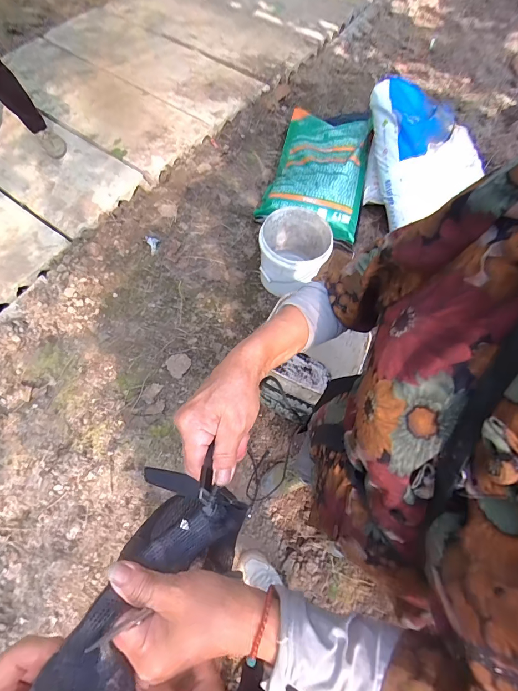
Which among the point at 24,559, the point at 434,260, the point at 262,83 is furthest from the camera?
the point at 262,83

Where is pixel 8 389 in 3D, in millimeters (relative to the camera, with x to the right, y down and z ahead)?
(-941, 166, 1279)

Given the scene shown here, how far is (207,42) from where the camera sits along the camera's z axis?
6.442ft

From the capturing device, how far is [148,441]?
3.909 ft

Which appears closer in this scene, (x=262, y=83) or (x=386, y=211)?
(x=386, y=211)

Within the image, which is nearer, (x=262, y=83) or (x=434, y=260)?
(x=434, y=260)

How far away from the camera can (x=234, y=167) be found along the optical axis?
172.9cm

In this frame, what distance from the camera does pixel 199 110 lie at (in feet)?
5.82

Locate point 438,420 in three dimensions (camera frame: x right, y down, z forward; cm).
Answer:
(12.2, 5.0, 23.0)

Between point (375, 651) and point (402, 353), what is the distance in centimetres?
22.1

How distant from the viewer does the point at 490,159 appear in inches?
84.89

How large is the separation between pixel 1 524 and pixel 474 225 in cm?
147.0

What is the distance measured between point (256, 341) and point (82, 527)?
1.13 m

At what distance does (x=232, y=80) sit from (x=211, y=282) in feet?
4.16

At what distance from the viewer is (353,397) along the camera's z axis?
1.267 ft

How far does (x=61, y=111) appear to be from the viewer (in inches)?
70.33

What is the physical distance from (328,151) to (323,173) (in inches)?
8.64

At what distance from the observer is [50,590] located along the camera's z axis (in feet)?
3.40

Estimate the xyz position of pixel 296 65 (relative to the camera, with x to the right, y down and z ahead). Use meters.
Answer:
(0.223, -1.666, 2.026)

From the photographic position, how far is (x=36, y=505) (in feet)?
3.68

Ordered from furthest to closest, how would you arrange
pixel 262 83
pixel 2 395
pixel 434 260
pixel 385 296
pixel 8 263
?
pixel 262 83
pixel 8 263
pixel 2 395
pixel 385 296
pixel 434 260

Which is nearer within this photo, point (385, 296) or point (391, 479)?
point (391, 479)

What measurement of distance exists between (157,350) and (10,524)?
72.9cm
